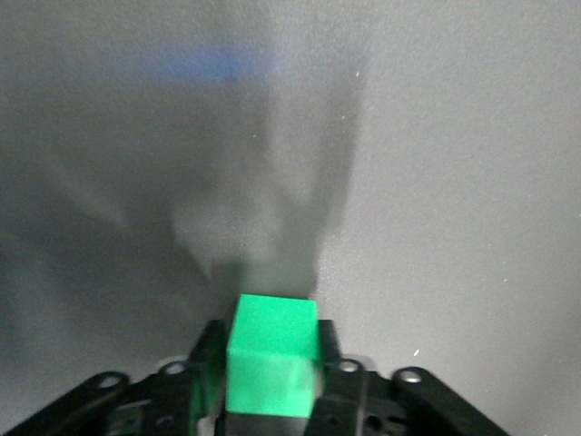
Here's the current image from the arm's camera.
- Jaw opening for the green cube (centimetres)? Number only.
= 3.3
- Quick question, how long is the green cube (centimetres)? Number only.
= 4.7
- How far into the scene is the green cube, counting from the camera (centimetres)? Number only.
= 13.3
